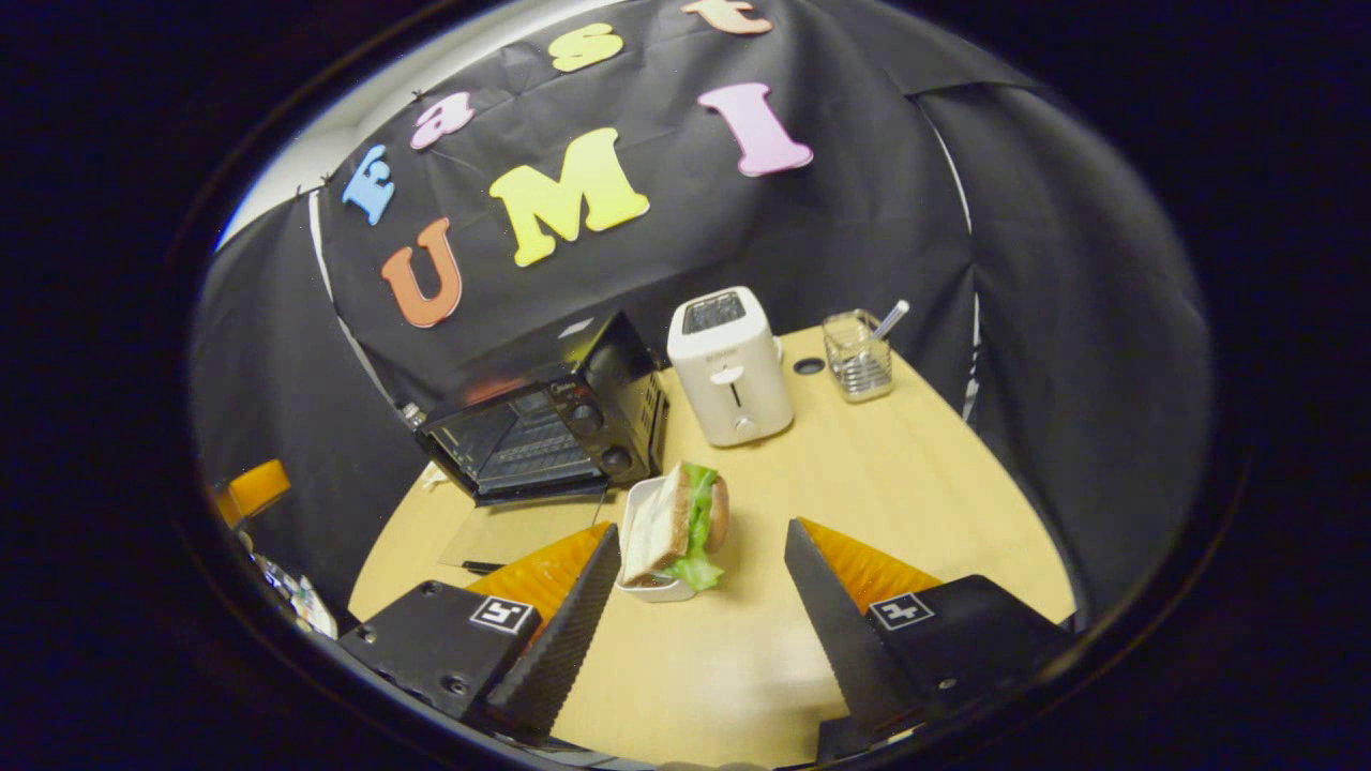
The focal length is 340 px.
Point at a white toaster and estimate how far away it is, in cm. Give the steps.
Location: (721, 346)
Edge pixels: (682, 384), (776, 351)
Size in the image = √((776 - 682)² + (384 - 351)²) = 100 px
Physical size ≈ 11.5 cm
Distance from the camera = focal length × physical size / size in the image = 340 × 11.5 / 100 = 39.1 cm
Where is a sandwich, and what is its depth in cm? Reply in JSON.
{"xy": [678, 523], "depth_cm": 22.3}
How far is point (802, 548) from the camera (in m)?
0.117
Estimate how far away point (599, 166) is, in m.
0.585
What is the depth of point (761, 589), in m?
0.254
